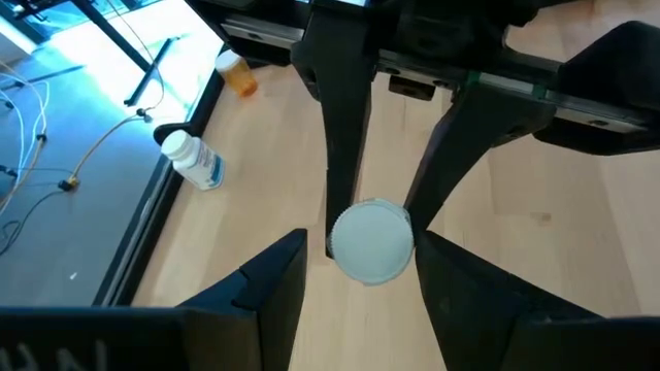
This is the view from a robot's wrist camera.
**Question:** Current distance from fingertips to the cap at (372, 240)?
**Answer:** The cap at (372, 240) is 4 mm away.

